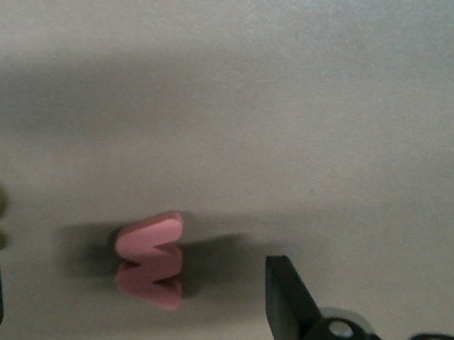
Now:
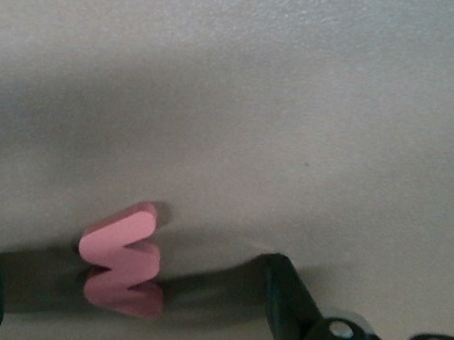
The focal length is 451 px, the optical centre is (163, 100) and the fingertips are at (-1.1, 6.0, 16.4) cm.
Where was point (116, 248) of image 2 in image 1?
[147, 248]
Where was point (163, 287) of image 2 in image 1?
[183, 281]
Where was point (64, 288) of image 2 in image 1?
[99, 275]
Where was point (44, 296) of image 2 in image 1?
[82, 280]
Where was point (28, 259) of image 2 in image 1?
[71, 248]
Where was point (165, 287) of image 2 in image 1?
[185, 280]
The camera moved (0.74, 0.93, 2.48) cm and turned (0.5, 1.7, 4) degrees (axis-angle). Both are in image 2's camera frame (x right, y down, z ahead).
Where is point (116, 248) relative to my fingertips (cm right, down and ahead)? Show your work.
Match in image 1: (147, 248)
Lens distortion: small
Corrected for the turn = (147, 248) rotated by (-0.5, -1.7, -4) degrees = (144, 254)
Shift in x = 144 − 116 = 28 px
Pixels from centre = 144 − 163 = -19 px
Depth = (focal length × move right − pixels from centre × move ahead) / shift = (451 × 0.74 − (-19) × 2.48) / 28 = (333.74 − (-47.12)) / 28 = 380.86 / 28 = 13.6 cm
Right of the camera = (x − centre x) × depth / focal length = (116 − 163) × 13.6 / 451 = -1.4 cm
Down from the camera = (y − centre y) × depth / focal length = (248 − 100) × 13.6 / 451 = 4.5 cm
Offset = (right, down, depth) − fingertips = (-1.4, 4.5, 13.6) − (-1.1, 6.0, 16.4) = (-0.3, -1.5, -2.8) cm
Is that point where the fingertips would close? no
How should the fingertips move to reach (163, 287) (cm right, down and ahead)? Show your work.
Match in image 1: (183, 281)
Lens distortion: small
Corrected for the turn = (183, 281) rotated by (-0.5, -1.7, -4) degrees = (182, 284)
Shift in x = 182 − 163 = 19 px
Pixels from centre = 182 − 163 = 19 px
Depth = (focal length × move right − pixels from centre × move ahead) / shift = (451 × 0.74 − 19 × 2.48) / 19 = (333.74 − 47.12) / 19 = 286.62 / 19 = 15.1 cm
Right of the camera = (x − centre x) × depth / focal length = (163 − 163) × 15.1 / 451 = 0.0 cm
Down from the camera = (y − centre y) × depth / focal length = (287 − 100) × 15.1 / 451 = 6.3 cm
Offset = (right, down, depth) − fingertips = (0.0, 6.3, 15.1) − (-1.1, 6.0, 16.4) = (1.1, 0.3, -1.3) cm
Is that point where the fingertips would close? yes
